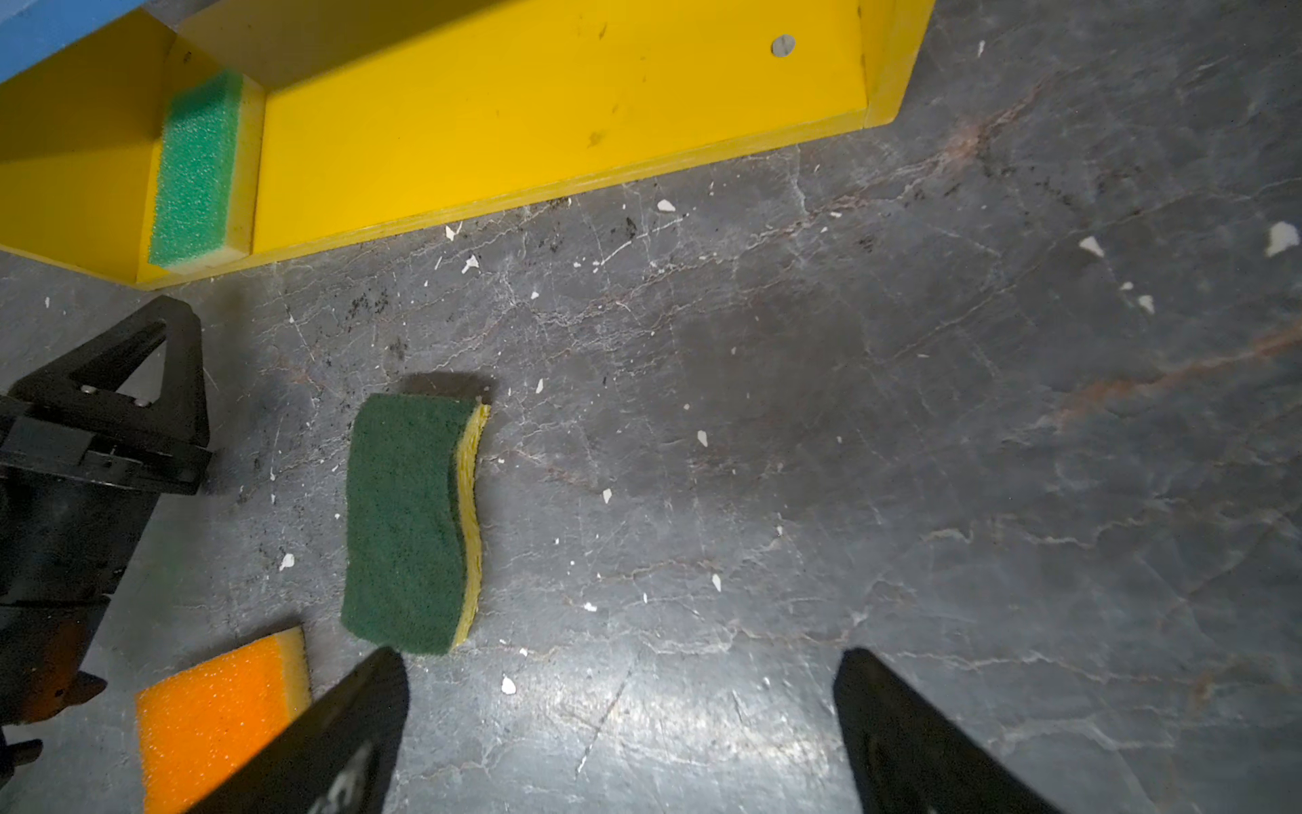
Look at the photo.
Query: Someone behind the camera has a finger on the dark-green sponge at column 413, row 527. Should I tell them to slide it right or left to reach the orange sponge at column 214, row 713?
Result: Left.
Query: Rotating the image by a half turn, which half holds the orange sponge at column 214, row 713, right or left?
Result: Right.
